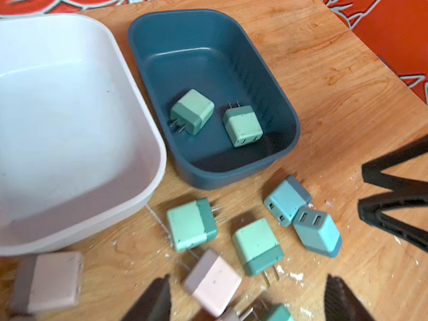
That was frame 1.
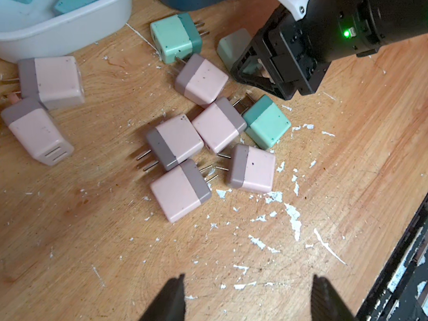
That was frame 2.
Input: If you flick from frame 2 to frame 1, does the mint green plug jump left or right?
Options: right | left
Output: left
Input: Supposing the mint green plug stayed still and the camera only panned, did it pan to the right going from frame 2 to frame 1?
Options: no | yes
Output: yes
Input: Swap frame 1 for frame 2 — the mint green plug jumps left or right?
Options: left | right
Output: right
